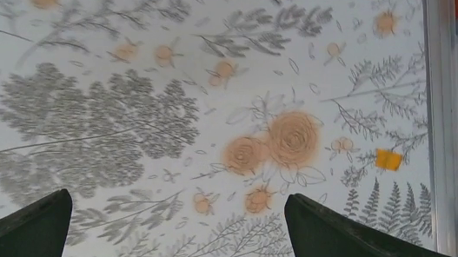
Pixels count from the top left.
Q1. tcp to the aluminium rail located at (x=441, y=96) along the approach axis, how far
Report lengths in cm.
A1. Roughly 14.7 centimeters ahead of the tips.

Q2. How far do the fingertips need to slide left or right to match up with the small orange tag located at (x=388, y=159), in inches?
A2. Should be 6.9 inches to the right.

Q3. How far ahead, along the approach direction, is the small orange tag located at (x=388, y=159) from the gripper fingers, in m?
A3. Roughly 0.102 meters ahead of the tips.

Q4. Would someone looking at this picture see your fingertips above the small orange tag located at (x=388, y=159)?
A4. No.

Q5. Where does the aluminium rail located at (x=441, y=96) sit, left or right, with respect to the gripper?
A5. Right, judging by the image.

